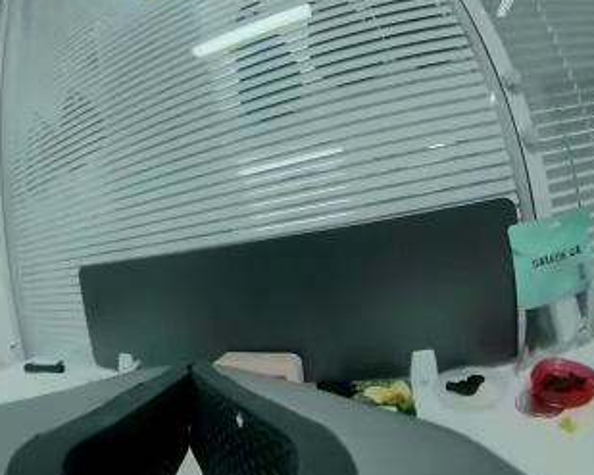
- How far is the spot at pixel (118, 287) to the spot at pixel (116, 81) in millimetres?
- approximately 498 millimeters
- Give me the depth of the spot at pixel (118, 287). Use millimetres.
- approximately 489 millimeters
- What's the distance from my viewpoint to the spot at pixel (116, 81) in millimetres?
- approximately 545 millimeters
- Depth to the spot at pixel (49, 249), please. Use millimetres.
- approximately 583 millimeters
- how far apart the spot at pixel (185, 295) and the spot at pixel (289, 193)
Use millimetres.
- approximately 255 millimeters
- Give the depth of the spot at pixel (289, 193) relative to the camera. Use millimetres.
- approximately 516 millimeters
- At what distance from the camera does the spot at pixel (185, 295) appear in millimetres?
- approximately 472 millimeters
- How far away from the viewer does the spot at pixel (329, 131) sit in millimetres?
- approximately 505 millimeters
